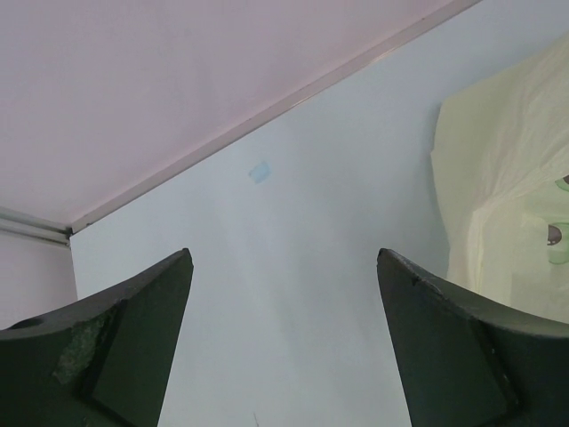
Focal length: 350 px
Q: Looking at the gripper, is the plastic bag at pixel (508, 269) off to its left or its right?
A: Hmm, right.
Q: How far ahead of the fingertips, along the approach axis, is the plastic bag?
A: 4.3 inches more.
